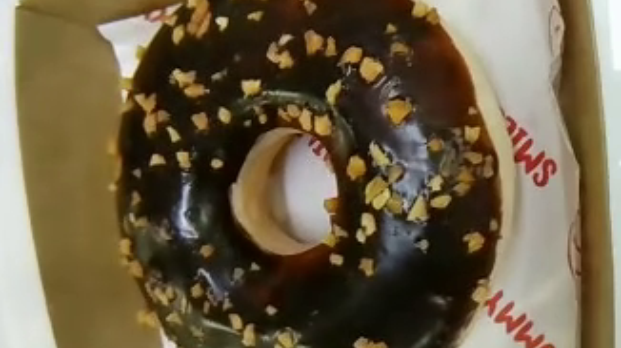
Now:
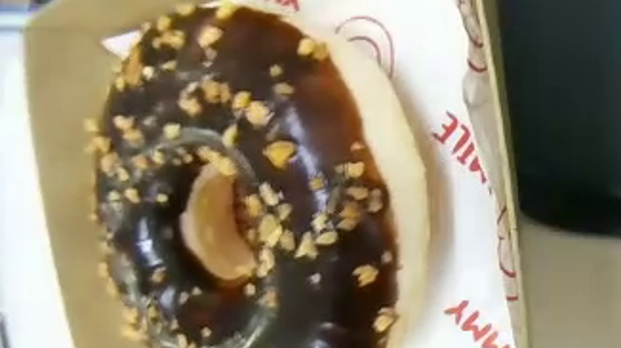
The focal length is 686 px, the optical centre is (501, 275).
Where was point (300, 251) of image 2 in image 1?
moved
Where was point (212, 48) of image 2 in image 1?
moved
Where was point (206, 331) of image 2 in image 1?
moved
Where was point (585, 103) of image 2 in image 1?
out of view
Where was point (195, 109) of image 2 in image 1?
moved
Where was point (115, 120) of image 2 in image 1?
moved
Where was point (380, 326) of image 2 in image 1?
moved
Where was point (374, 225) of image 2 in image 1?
moved
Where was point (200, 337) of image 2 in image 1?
moved
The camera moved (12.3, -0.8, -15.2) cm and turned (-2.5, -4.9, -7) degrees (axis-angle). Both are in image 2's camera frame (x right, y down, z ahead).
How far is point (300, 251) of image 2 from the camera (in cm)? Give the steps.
In image 1: it moved, so can't triangulate
Estimated depth ≈ 13.9 cm
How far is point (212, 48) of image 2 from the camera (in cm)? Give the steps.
In image 1: it moved, so can't triangulate
Estimated depth ≈ 13.5 cm
